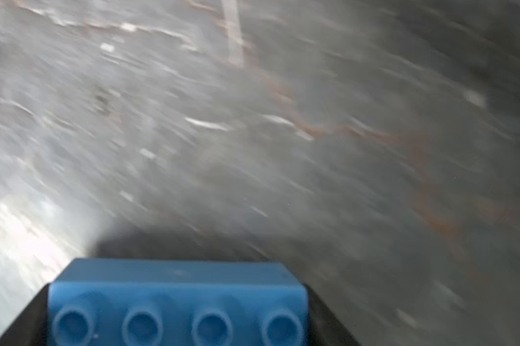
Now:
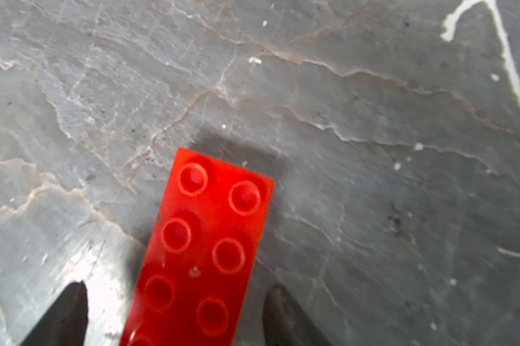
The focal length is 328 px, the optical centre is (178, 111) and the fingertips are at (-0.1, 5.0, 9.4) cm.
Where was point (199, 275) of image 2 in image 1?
out of view
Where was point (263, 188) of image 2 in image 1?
out of view
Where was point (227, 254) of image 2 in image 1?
out of view
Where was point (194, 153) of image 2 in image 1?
out of view
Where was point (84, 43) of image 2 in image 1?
out of view
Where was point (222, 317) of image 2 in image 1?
out of view
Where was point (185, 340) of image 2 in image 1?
out of view
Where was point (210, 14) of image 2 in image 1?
out of view
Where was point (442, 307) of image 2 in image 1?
[135, 178]
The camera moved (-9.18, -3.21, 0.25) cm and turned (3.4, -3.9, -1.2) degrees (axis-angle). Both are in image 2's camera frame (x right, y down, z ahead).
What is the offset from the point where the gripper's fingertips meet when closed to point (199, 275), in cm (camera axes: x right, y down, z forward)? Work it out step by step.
In image 1: out of view, so can't triangulate
Estimated depth ≈ 9.6 cm
Right of the camera ≈ 0.6 cm
Down from the camera ≈ 4.5 cm
From the fingertips = (right, down, depth) - fingertips = (0.6, 4.5, 9.6) - (-0.1, 5.0, 9.4) = (0.7, -0.5, 0.2) cm
Is that point where the fingertips would close? yes
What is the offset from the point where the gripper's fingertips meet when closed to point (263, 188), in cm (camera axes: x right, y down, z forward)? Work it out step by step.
In image 1: out of view, so can't triangulate
Estimated depth ≈ 9.9 cm
Right of the camera = (x - centre x) × depth / focal length = (263 - 178) × 9.9 / 328 = 2.6 cm
Down from the camera = (y - centre y) × depth / focal length = (188 - 111) × 9.9 / 328 = 2.3 cm
From the fingertips = (right, down, depth) - fingertips = (2.6, 2.3, 9.9) - (-0.1, 5.0, 9.4) = (2.7, -2.7, 0.5) cm
Is that point where the fingertips would close? no
